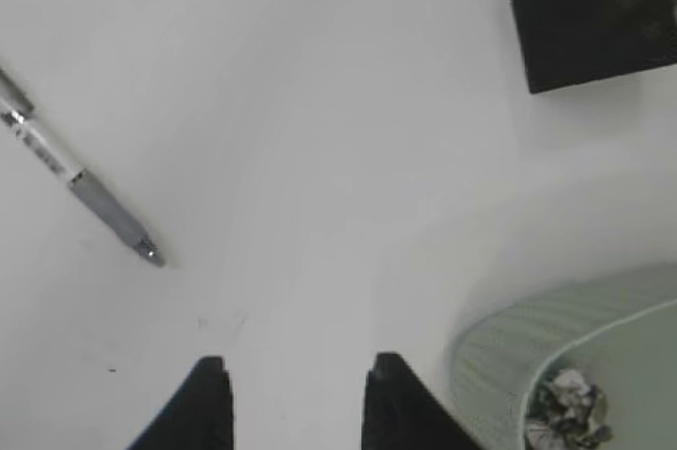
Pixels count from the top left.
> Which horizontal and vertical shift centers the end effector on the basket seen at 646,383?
19.7 centimeters to the right, then 16.8 centimeters down
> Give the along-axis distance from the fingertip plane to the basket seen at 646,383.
21.7 centimeters
